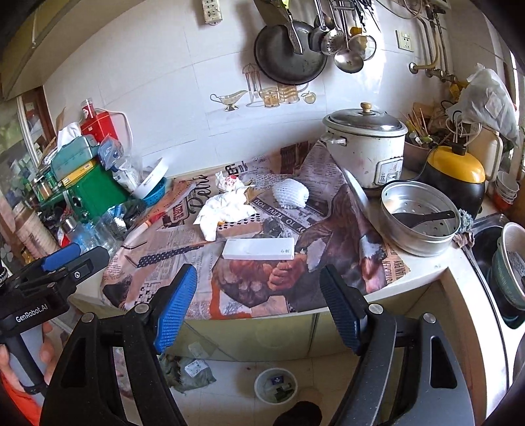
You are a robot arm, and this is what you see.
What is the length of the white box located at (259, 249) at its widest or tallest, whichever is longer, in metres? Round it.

0.16

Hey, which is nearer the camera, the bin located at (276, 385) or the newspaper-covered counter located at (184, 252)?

newspaper-covered counter

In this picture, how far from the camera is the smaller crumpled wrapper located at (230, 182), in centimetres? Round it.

54

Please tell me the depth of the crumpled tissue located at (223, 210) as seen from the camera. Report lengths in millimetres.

529

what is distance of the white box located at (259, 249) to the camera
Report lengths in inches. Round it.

17

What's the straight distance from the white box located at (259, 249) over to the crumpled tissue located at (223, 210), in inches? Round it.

6

